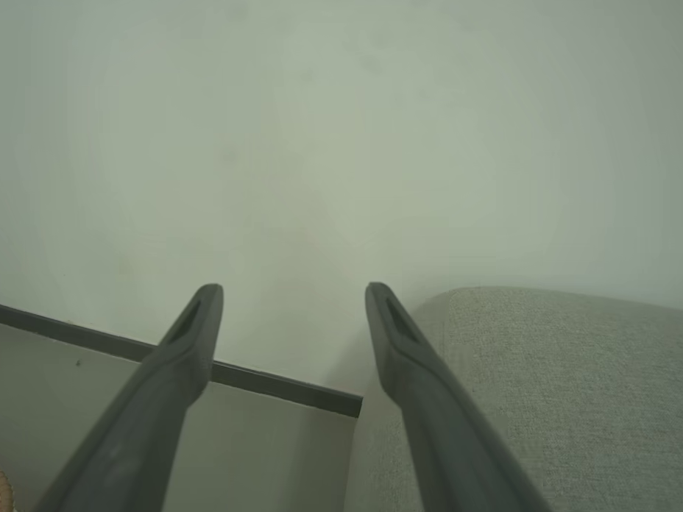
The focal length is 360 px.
### closer to camera: the point at column 301, row 429 or the point at column 171, row 433?
the point at column 171, row 433

### Tell me how far into the scene the point at column 423, row 83 sits, measured from the camera.
331 millimetres

### the depth at the point at column 266, row 123?
372 millimetres

### Give the depth of the point at column 258, row 187 relative to the camera.
408 millimetres

### The point at column 403, row 50 or the point at column 313, row 280: which one is nearer the camera?
the point at column 403, row 50

### What is the true 3D distance from the point at column 266, row 123 to the point at column 301, row 429?
437 millimetres

